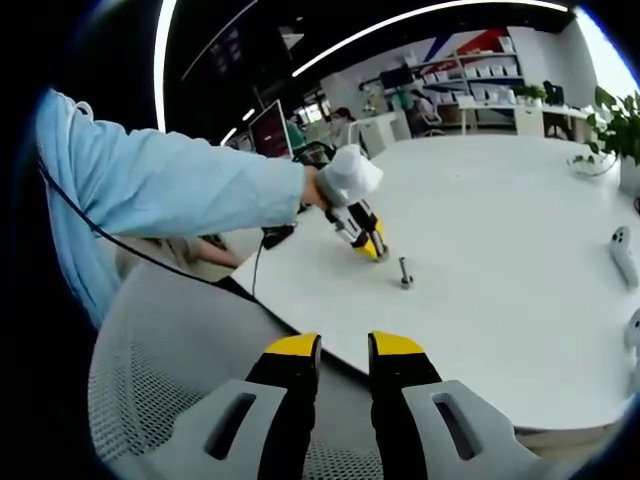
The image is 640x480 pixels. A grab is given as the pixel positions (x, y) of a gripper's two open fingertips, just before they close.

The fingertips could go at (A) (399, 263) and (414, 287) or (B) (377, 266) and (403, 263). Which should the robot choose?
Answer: A

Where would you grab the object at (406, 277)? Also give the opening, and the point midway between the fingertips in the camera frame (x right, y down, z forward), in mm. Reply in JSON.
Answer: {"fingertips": [[395, 275], [416, 275]], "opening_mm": 35, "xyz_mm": [113, 56, 322]}

